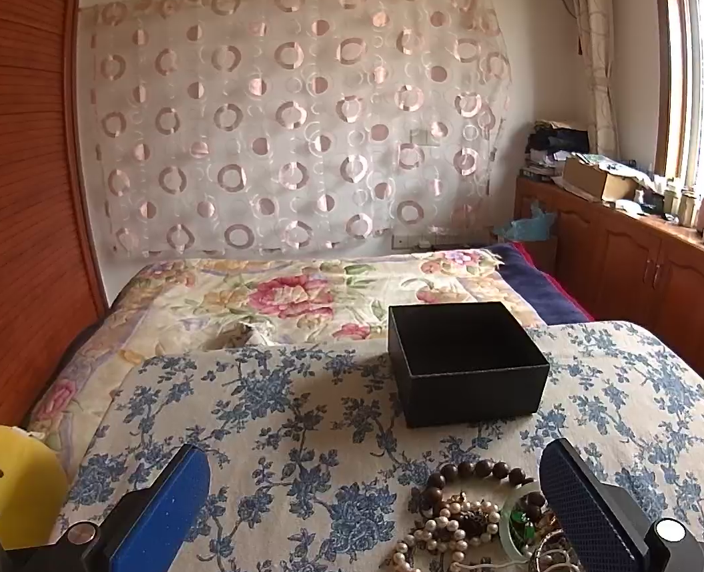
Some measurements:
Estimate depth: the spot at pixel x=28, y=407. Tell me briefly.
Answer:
The depth is 0.73 meters.
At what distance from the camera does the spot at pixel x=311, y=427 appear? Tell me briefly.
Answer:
I'd estimate 0.35 meters.
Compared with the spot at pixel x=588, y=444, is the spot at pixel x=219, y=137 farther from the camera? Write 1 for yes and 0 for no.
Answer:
1
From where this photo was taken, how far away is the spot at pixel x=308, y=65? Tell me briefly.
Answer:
Estimated at 1.88 meters.
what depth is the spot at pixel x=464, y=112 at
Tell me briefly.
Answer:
Close to 2.05 meters.
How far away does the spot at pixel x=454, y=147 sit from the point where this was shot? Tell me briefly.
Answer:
The depth is 2.13 meters.
